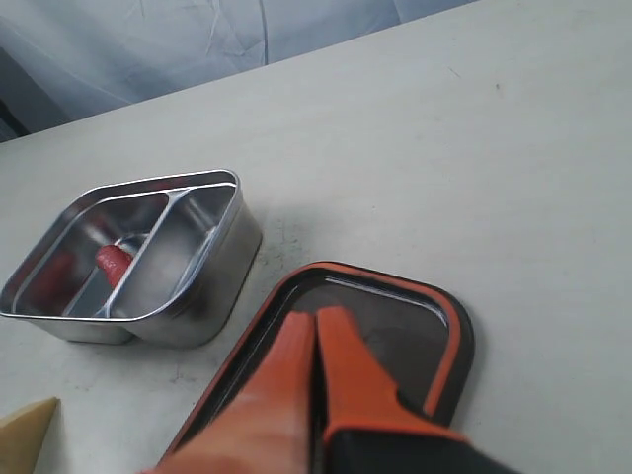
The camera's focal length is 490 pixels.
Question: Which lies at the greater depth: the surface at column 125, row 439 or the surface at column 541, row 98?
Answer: The surface at column 541, row 98

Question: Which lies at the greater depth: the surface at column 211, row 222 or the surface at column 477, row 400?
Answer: The surface at column 211, row 222

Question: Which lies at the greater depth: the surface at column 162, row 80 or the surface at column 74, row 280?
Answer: The surface at column 162, row 80

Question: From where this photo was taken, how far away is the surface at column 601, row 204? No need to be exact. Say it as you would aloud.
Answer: Thirty-one centimetres

